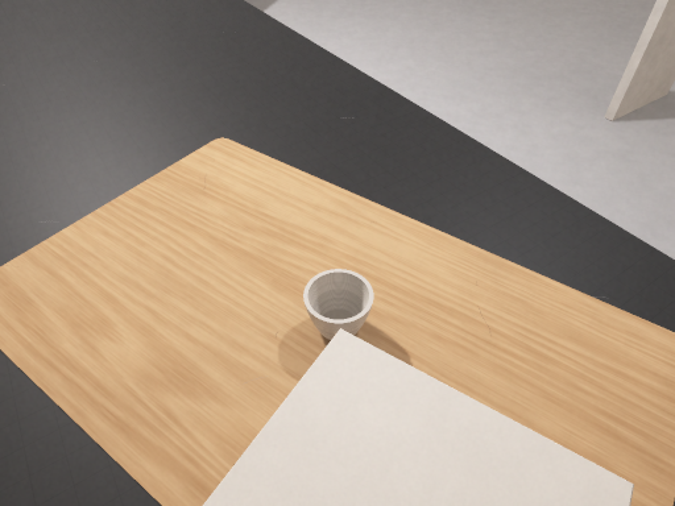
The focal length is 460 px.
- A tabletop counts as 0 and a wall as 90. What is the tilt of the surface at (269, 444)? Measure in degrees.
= 0
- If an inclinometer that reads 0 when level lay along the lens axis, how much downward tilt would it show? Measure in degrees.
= 45
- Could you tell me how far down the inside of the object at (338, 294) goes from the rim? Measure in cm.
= 3.1
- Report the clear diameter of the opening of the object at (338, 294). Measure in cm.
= 4.1
